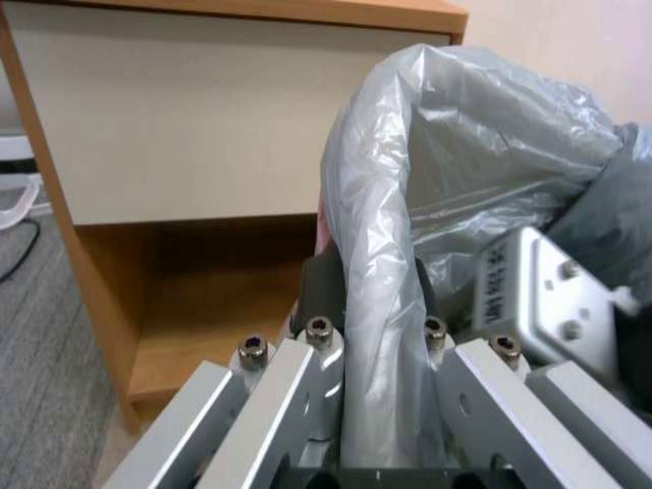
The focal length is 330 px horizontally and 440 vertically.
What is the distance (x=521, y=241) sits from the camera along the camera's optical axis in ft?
0.44

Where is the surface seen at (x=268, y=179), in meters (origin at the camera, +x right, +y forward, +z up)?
(-0.058, 0.339, 0.049)

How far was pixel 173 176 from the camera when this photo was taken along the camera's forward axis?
0.32 meters

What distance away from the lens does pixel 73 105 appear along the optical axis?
0.889 feet

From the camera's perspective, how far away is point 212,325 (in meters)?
0.53

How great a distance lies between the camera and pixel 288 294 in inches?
23.13

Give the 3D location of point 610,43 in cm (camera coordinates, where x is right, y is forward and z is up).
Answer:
(63.8, 73.3, 33.5)

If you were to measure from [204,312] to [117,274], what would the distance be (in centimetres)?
14.7

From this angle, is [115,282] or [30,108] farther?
[115,282]

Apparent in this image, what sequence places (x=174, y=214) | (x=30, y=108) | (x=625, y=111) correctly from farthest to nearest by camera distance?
1. (x=625, y=111)
2. (x=174, y=214)
3. (x=30, y=108)

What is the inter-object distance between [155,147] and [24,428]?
0.42 metres

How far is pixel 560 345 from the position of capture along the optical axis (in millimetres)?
116

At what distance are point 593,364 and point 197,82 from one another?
29.6 cm

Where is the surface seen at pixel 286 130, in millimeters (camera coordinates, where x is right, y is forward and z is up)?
(-37, 318, 81)

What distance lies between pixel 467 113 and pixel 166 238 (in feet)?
2.07

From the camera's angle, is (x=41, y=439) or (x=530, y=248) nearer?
(x=530, y=248)

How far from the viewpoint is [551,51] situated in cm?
71.5

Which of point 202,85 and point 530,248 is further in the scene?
point 202,85

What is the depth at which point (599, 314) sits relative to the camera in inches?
4.90

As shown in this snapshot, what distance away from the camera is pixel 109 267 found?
398mm

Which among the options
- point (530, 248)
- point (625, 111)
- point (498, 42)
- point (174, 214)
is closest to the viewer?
point (530, 248)

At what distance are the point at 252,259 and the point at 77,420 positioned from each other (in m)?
0.32

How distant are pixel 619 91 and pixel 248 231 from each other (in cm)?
91.4
